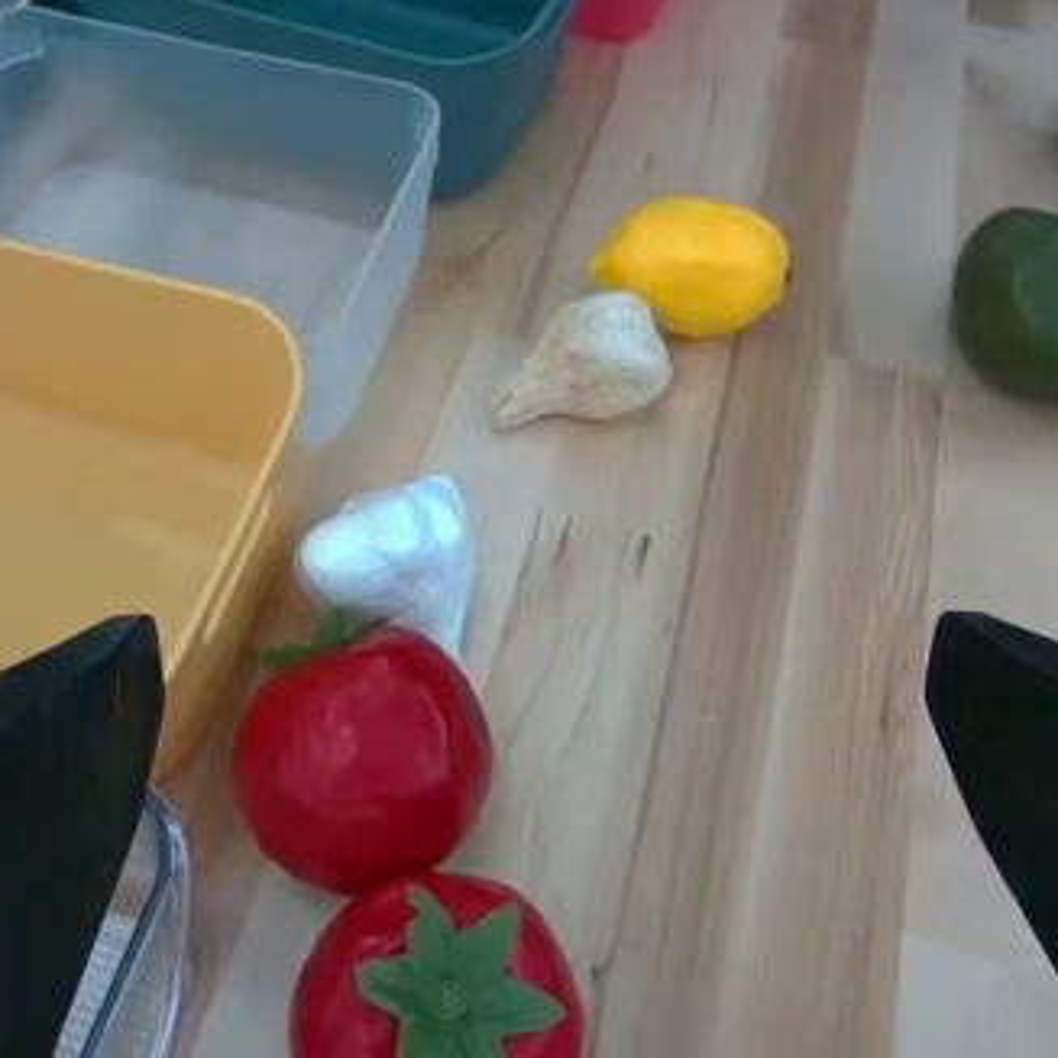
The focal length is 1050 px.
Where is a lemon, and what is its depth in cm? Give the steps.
Location: (694, 253)
Edge pixels: (628, 214), (767, 309)
Size in the image = √((767 − 628)² + (309 − 214)²) = 168 px
Physical size ≈ 6.1 cm
Distance from the camera = focal length × physical size ÷ size in the image = 1050 × 6.1 ÷ 168 = 38.1 cm
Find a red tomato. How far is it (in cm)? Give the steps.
Location: (363, 729)
Edge pixels: (274, 860), (452, 663)
Size in the image = √((452 − 274)² + (860 − 663)²) = 266 px
Physical size ≈ 6.5 cm
Distance from the camera = focal length × physical size ÷ size in the image = 1050 × 6.5 ÷ 266 = 25.7 cm
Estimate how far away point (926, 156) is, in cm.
46.1
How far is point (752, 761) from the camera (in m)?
0.32
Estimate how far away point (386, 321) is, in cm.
39.0
